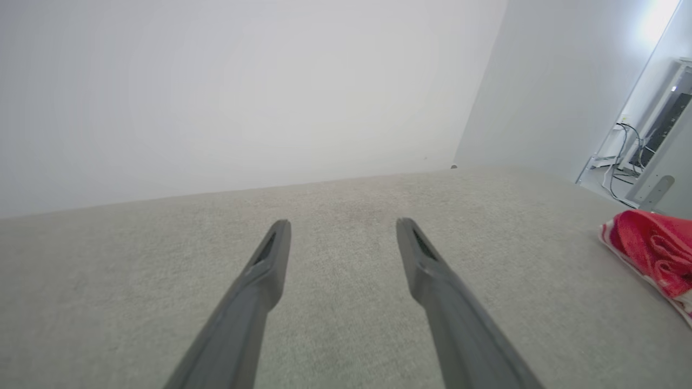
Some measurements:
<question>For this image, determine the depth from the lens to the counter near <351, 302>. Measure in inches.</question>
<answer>About 7.9 inches</answer>
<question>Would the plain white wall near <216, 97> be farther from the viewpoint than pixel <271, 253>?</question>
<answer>Yes</answer>
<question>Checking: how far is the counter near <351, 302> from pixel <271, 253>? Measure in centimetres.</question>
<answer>About 13.6 centimetres</answer>
